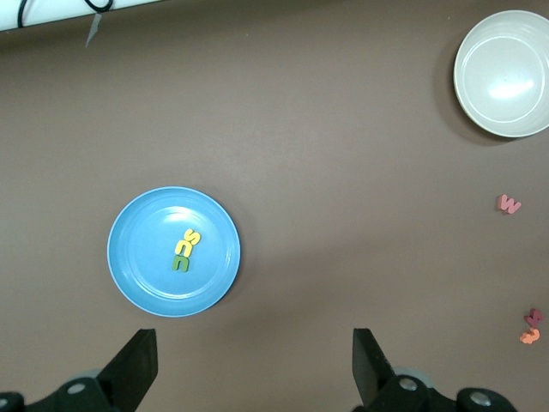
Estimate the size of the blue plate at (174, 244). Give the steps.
Real size ≈ 19.7 cm
Edge pixels: (107, 251), (239, 251)
Size in pixels = 239 - 107 = 132 px
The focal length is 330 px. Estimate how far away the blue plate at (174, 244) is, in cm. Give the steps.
Depth = focal length * real size / size in pixels = 330 * 19.7 / 132 = 49.2 cm
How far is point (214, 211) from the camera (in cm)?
51.0
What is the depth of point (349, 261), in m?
0.537
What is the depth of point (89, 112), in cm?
51.1
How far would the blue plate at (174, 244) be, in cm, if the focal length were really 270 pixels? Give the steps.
Depth = focal length * real size / size in pixels = 270 * 19.7 / 132 = 40.3 cm
